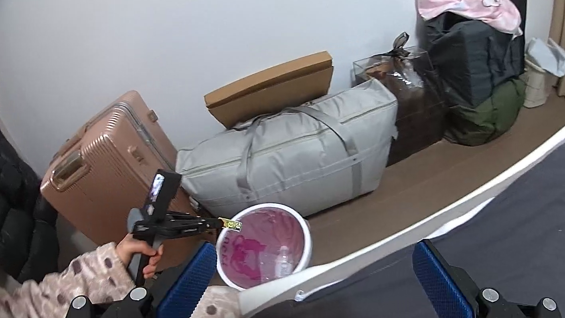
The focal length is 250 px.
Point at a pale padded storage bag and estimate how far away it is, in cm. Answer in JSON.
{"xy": [309, 158], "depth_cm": 67.9}
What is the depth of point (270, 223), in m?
0.722
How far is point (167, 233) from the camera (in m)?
0.324
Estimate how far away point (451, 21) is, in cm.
72.2
